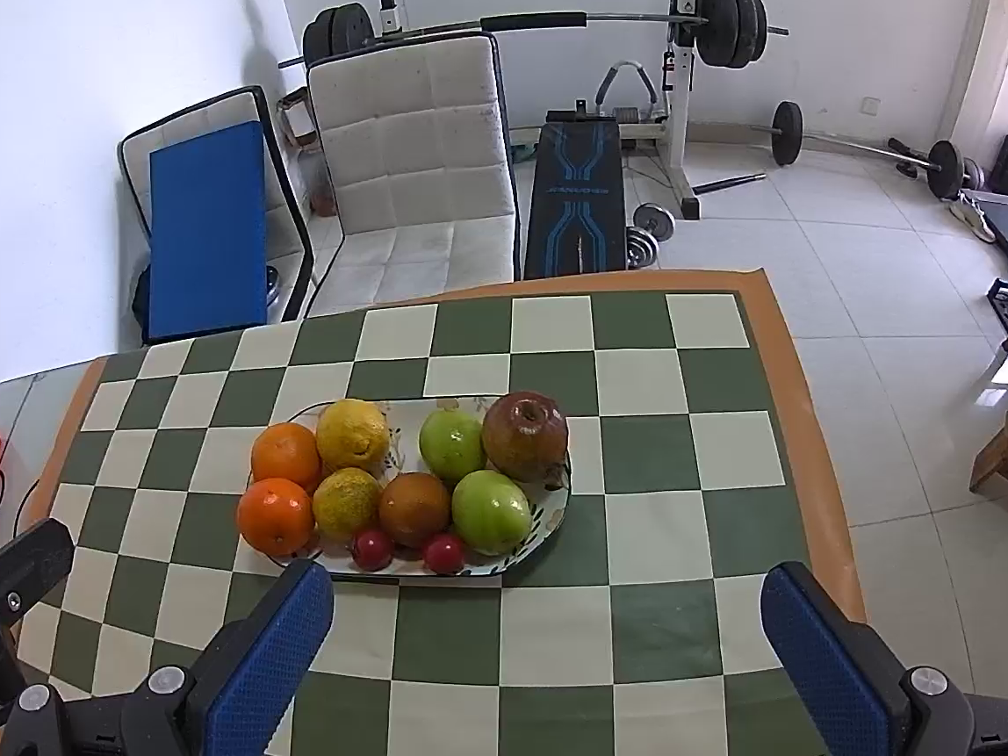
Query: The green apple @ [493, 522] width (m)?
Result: Somewhere near 0.052 m.
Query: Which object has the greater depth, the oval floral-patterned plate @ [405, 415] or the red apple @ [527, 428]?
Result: Looks like the oval floral-patterned plate.
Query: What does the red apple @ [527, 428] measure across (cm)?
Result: 6.1 cm
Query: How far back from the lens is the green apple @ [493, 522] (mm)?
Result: Approximately 364 mm.
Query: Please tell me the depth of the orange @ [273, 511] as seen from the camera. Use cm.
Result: 35.6 cm or so.
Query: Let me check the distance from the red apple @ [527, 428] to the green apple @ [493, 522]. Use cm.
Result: It's about 6.9 cm.
